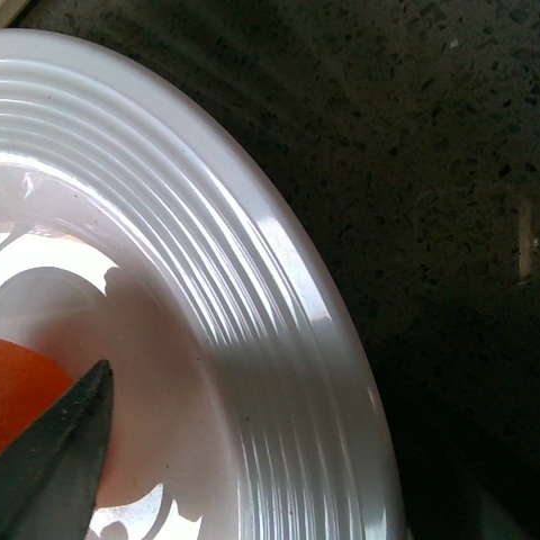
Operator: Given the wrist camera frame, should the end effector be moved up or down to point directly at the plate at (46, 201)?
Robot: Up
Operator: How much further along its pointing direction must the tool tip go to reach the level of the plate at (46, 201) in millimeters?
Robot: Around 39 mm
Operator: For the plate at (46, 201), what's the left/right correction for the gripper in millimeters?
Robot: Left 51 mm
